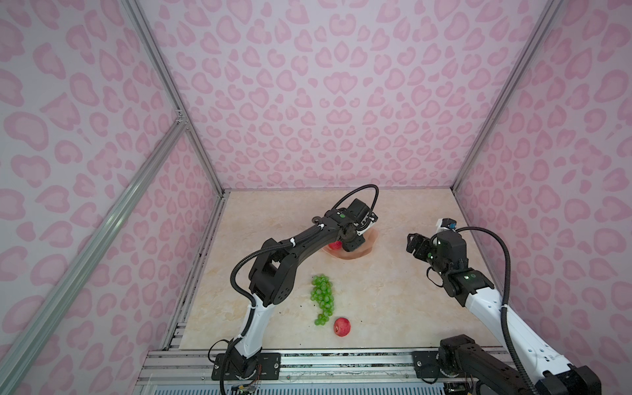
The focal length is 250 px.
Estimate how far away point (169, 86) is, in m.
0.852
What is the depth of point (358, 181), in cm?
123.4
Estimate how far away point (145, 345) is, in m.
0.767
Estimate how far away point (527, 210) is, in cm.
84.2
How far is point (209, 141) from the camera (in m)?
1.058
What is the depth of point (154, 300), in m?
0.818
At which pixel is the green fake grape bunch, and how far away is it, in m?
(322, 293), 0.850 m
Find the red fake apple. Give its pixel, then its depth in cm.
(342, 327), 77.7 cm
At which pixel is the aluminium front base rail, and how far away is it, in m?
(157, 366), 0.763 m
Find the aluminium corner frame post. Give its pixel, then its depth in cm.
(159, 57), 78.7 cm
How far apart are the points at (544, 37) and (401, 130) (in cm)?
48.7
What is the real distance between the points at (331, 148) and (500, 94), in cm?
66.0
